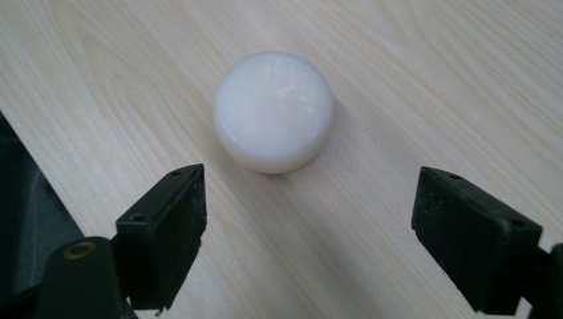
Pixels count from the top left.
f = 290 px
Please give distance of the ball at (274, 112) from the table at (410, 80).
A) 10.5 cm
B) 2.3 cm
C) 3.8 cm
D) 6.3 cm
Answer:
A) 10.5 cm
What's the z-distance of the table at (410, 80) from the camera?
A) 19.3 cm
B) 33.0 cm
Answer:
A) 19.3 cm
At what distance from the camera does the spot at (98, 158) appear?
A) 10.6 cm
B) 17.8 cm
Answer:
B) 17.8 cm
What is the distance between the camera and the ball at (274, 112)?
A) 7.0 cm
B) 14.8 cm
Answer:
B) 14.8 cm
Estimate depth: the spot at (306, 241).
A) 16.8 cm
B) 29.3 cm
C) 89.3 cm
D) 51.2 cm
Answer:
A) 16.8 cm
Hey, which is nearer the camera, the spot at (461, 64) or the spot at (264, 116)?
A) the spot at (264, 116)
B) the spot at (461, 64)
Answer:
A) the spot at (264, 116)
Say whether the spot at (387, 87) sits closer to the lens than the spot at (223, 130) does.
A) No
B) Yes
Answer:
A) No
